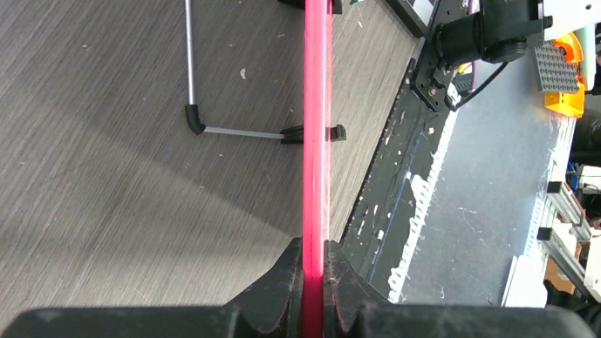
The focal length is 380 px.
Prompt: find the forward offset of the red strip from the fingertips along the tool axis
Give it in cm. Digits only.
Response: 0.9

